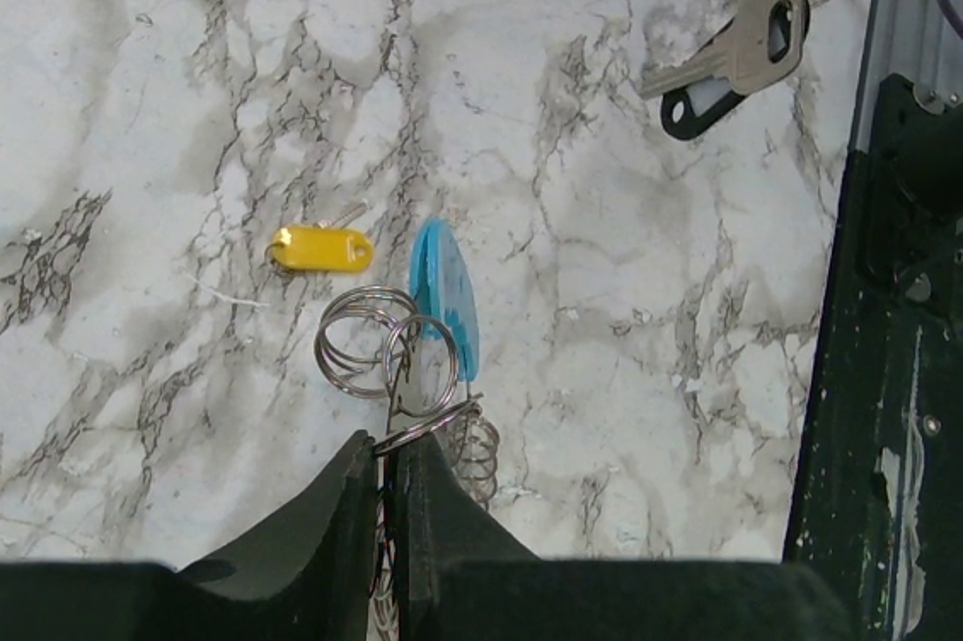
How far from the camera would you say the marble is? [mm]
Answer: 310
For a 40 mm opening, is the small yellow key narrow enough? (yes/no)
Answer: yes
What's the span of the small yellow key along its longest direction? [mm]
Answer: 49
